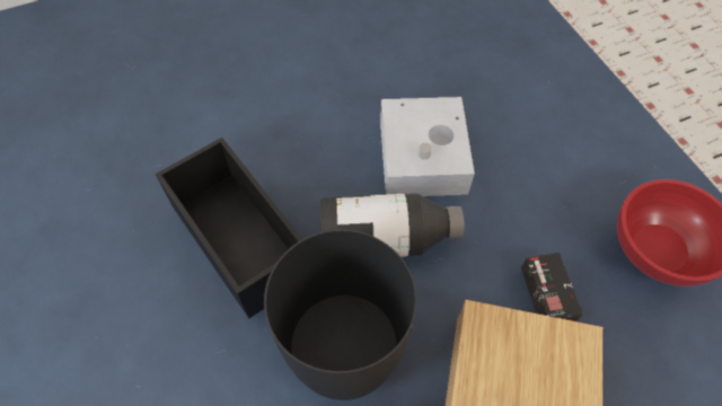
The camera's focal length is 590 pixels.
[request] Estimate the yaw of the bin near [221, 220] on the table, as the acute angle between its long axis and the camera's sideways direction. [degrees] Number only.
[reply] 53
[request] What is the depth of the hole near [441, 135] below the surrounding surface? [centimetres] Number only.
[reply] 1.6
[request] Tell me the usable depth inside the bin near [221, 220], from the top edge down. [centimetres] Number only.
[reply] 5.7
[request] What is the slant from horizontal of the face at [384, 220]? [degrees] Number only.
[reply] 18
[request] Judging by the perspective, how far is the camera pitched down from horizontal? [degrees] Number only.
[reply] 59
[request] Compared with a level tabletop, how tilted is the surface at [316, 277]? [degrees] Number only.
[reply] 86
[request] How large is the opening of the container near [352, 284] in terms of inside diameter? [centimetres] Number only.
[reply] 10.8
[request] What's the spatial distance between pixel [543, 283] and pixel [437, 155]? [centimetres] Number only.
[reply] 15.9
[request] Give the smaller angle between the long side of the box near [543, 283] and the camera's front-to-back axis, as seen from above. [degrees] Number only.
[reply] 10
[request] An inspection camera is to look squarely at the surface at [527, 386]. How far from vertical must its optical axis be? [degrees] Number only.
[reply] 0
